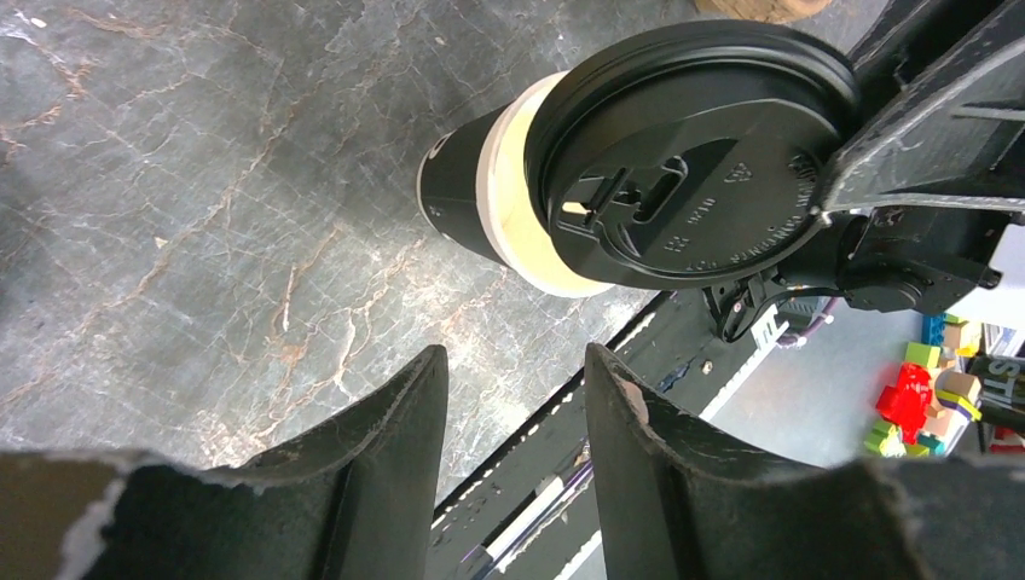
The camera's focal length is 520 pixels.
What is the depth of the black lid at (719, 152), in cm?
12.6
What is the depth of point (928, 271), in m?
0.334
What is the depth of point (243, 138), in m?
0.239
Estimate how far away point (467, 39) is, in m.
0.286
